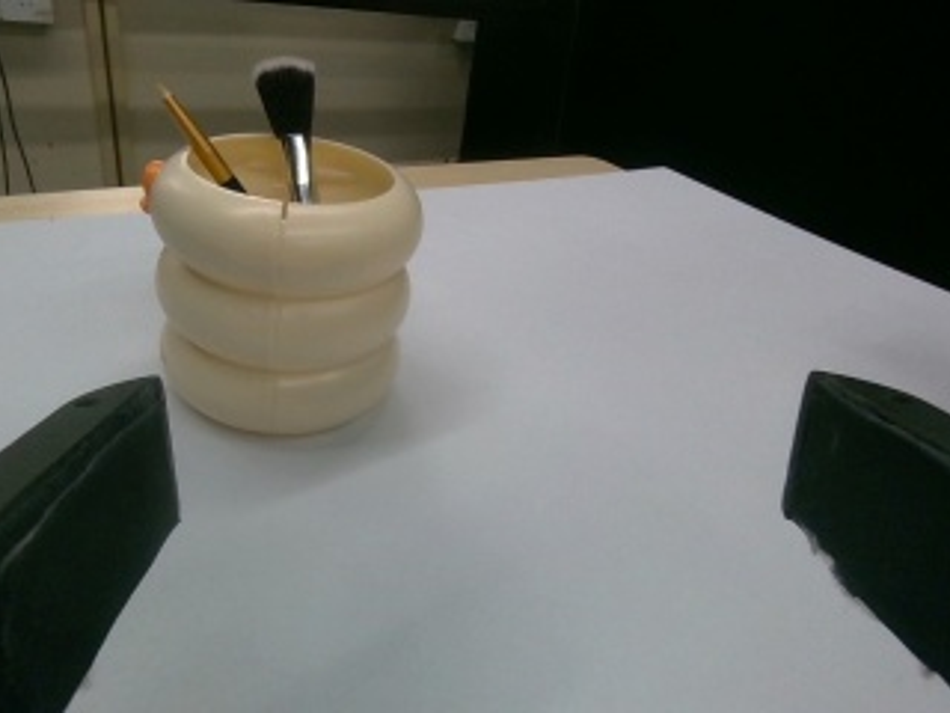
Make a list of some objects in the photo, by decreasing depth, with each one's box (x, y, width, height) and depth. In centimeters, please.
1. black makeup brush: [252, 56, 66, 146]; 25.8 cm
2. cream ribbed cup: [148, 134, 274, 300]; 22.8 cm

